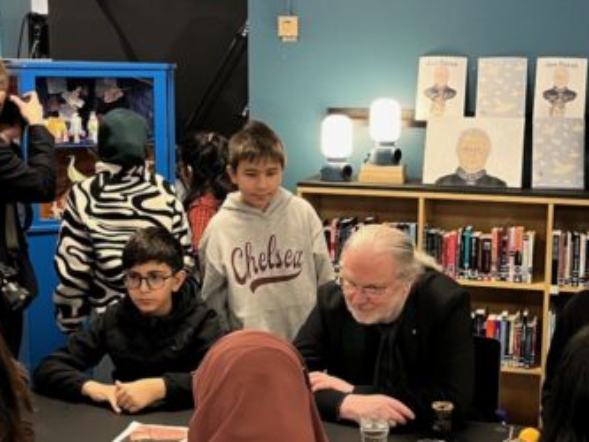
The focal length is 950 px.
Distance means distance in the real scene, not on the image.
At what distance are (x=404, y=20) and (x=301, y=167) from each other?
926 mm

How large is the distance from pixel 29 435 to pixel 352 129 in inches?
120

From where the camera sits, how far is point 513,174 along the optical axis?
4489 millimetres

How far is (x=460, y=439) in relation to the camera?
92.3 inches

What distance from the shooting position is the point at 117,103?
18.3 feet

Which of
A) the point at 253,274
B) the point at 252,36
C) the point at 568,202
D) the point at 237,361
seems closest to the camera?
the point at 237,361

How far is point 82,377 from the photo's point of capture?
8.78 feet

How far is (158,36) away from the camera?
23.5 ft

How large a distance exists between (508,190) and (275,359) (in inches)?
121

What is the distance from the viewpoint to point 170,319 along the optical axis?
9.30 ft

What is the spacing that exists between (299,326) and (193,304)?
22.3 inches

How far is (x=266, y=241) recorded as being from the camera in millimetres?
3300

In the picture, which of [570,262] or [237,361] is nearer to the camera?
[237,361]

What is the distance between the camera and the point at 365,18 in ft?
15.8

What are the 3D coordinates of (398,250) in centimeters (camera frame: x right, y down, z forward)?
(29, 8, 262)

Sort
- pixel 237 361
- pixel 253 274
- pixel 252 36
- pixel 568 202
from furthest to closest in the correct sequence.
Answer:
pixel 252 36 > pixel 568 202 > pixel 253 274 > pixel 237 361

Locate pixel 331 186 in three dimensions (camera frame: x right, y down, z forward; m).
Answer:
(0.18, -0.17, 4.60)

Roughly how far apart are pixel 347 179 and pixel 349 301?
209cm

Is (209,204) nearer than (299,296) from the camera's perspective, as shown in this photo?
No

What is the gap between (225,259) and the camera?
328cm

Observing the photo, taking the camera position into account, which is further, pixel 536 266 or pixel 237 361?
pixel 536 266

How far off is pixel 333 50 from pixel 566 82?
1189mm

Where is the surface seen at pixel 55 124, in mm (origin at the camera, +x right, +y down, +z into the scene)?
(-1296, -526, 5313)
